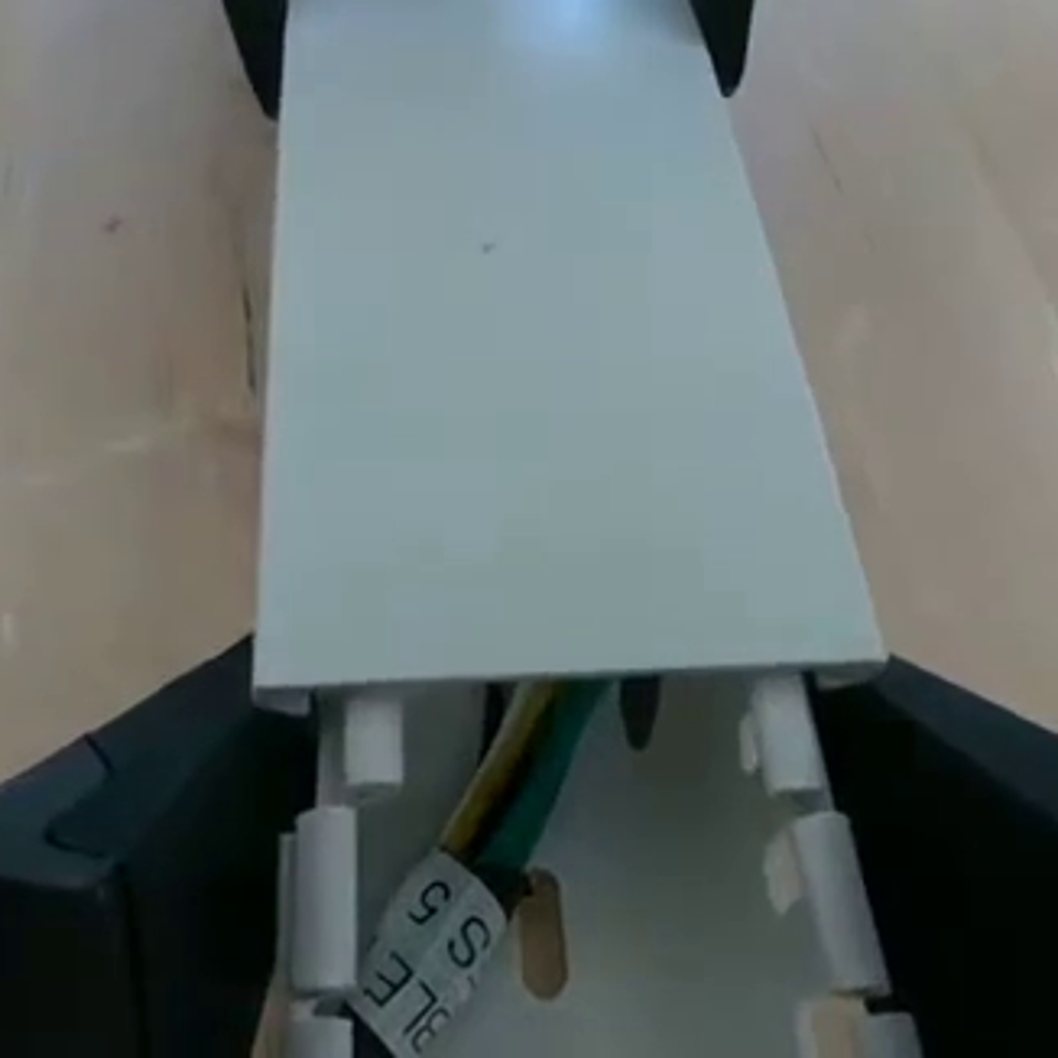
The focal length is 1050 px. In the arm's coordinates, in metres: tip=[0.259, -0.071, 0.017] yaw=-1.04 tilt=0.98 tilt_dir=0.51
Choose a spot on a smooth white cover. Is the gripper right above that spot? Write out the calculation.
Smooth white cover: at (524, 313)
Where the gripper would land: (550, 666)
Error right in the image ≈ -0.004 m
Error up in the image ≈ 0.022 m
Image right, in the arm's axes = (cos(yaw), sin(yaw)) = (cos(-1.04), sin(-1.04)) = (0.506, -0.862)
Image up, in the arm's axes = (-sin(yaw), cos(yaw)) = (0.862, 0.506)
Move = error right * image right + error up * image up = -0.004 * (0.506, -0.862) + 0.022 * (0.862, 0.506) = (0.017, 0.015) m
Target = tip + move = (0.259, -0.071) + (0.017, 0.015) = (0.276, -0.056) m
Length of the move = sqrt(0.017^2 + 0.015^2) = 0.023 m
Lined up (within 0.02 m)? 0.023 >= 0.02, so no
